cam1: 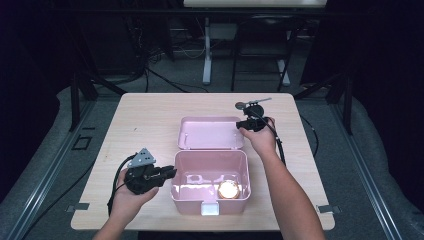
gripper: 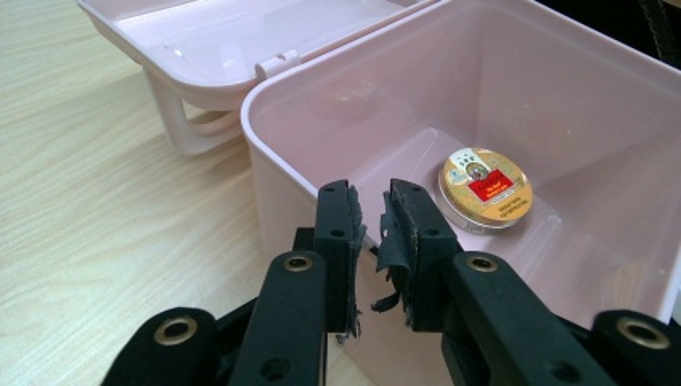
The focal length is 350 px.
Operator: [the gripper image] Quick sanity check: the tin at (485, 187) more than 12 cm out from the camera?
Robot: Yes.
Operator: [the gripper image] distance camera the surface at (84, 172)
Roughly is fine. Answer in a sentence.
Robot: The depth is 25 cm.
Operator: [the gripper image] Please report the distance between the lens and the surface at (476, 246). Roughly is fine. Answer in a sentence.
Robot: I'd say 26 cm.
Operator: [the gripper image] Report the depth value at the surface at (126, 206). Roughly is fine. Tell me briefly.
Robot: Roughly 24 cm.
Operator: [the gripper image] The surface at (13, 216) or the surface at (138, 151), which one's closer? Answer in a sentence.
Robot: That would be the surface at (13, 216).
